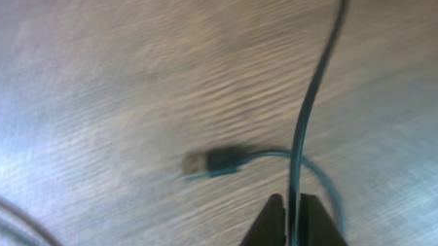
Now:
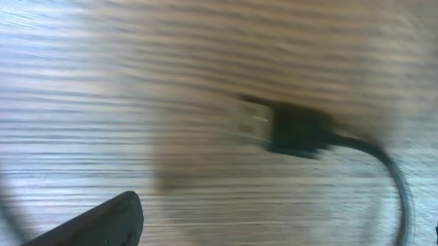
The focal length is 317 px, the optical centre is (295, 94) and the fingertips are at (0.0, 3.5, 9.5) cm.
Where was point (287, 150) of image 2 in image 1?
[218, 172]
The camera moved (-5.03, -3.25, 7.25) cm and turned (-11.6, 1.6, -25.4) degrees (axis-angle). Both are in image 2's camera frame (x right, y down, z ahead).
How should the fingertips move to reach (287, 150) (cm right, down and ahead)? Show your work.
Same point in image 1: (218, 172)
Lens distortion: small
Without the rotation = (218, 172) rotated by (11.6, -1.6, 25.4) degrees = (198, 67)
Disparity in x = 198 - 287 = -89 px
Pixels from centre = 198 - 295 = -97 px
Depth = (focal length * move right - pixels from centre * move ahead) / disparity = (317 * (-5.03) - (-97) * 7.25) / (-89) = (-1594.51 - (-703.25)) / (-89) = -891.26 / (-89) = 10.0 cm
Right of the camera = (x - centre x) * depth / focal length = (287 - 295) * 10.0 / 317 = -0.3 cm
Down from the camera = (y - centre y) * depth / focal length = (150 - 94) * 10.0 / 317 = 1.8 cm
Offset = (right, down, depth) - fingertips = (-0.3, 1.8, 10.0) - (0.0, 3.5, 9.5) = (-0.3, -1.7, 0.5) cm
Between the fingers? maybe
